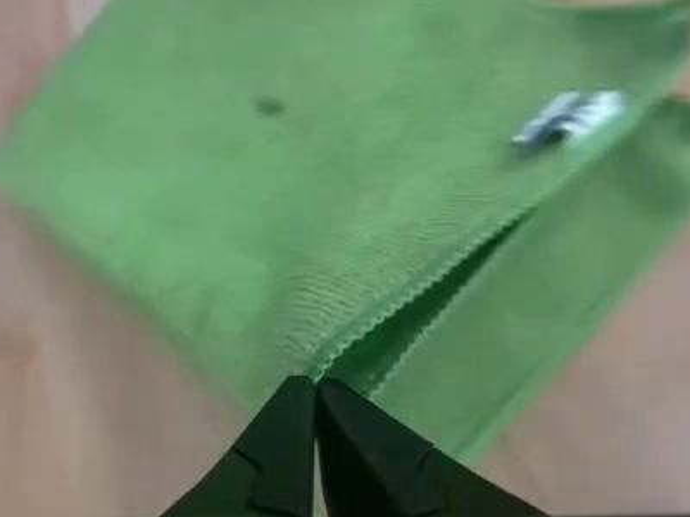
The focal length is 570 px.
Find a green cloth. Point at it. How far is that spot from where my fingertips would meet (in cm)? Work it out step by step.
Where the fingertips would meet: pixel (328, 401), depth ~ 10.9 cm
Green cloth: pixel (259, 154), depth ~ 19.0 cm
Forward = object depth - fingertip depth = 19.0 - 10.9 = 8.1 cm
Right of the fingertips ~ -1.5 cm
Down from the fingertips ~ -7.0 cm
Straight-line distance = sqrt(forward**2 + right**2 + down**2) = sqrt(8.1**2 + (-1.5)**2 + (-7.0)**2) = 10.8 cm
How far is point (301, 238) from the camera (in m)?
0.173
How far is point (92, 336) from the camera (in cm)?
19.6
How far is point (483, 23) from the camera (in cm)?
18.5
